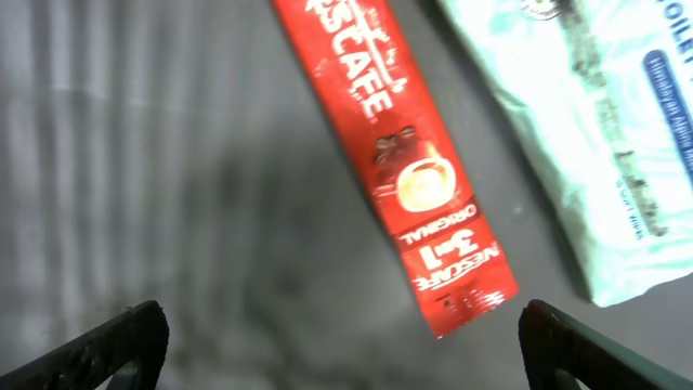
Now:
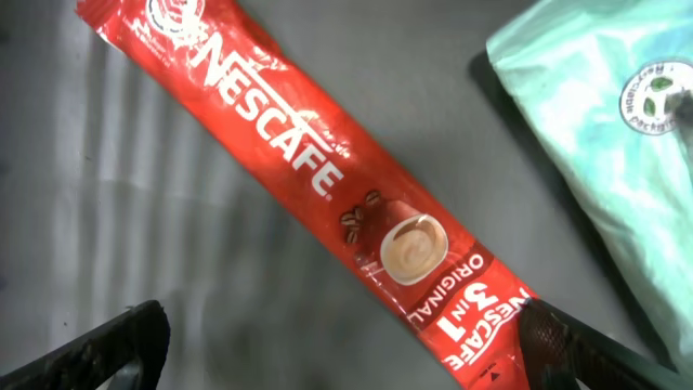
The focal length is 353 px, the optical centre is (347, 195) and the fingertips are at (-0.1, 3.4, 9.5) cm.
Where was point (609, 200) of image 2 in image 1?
[512, 80]
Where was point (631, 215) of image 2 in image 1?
[528, 90]
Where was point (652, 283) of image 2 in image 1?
[542, 149]
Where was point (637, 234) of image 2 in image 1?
[531, 107]
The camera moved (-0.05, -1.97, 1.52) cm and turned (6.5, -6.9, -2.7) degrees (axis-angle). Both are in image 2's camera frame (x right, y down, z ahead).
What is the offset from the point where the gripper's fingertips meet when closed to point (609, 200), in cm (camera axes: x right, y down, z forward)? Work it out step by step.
Match in image 1: (512, 80)
Lens distortion: small
Corrected for the turn = (512, 80) rotated by (-6.5, 6.9, 2.7) degrees = (566, 126)
Shift in y = 126 - 200 = -74 px
Pixels from centre = 126 - 195 = -69 px
Depth = (focal length * move down - pixels from centre * move ahead) / shift = (353 * (-1.97) - (-69) * 1.52) / (-74) = (-695.41 - (-104.88)) / (-74) = -590.53 / (-74) = 8.0 cm
Right of the camera = (x - centre x) * depth / focal length = (609 - 347) * 8.0 / 353 = 5.9 cm
Down from the camera = (y - centre y) * depth / focal length = (200 - 195) * 8.0 / 353 = 0.1 cm
From the fingertips = (right, down, depth) - fingertips = (5.9, 0.1, 8.0) - (-0.1, 3.4, 9.5) = (6.0, -3.3, -1.5) cm
If I closed now, would that point be between the fingertips? no
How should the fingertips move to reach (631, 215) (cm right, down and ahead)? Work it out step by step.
Match in image 1: (528, 90)
Lens distortion: small
Corrected for the turn = (528, 90) rotated by (-6.5, 6.9, 2.7) degrees = (584, 136)
Shift in y = 136 - 215 = -79 px
Pixels from centre = 136 - 195 = -59 px
Depth = (focal length * move down - pixels from centre * move ahead) / shift = (353 * (-1.97) - (-59) * 1.52) / (-79) = (-695.41 - (-89.68)) / (-79) = -605.73 / (-79) = 7.7 cm
Right of the camera = (x - centre x) * depth / focal length = (631 - 347) * 7.7 / 353 = 6.2 cm
Down from the camera = (y - centre y) * depth / focal length = (215 - 195) * 7.7 / 353 = 0.4 cm
From the fingertips = (right, down, depth) - fingertips = (6.2, 0.4, 7.7) - (-0.1, 3.4, 9.5) = (6.3, -3.0, -1.8) cm
If I closed now, would that point be between the fingertips? no
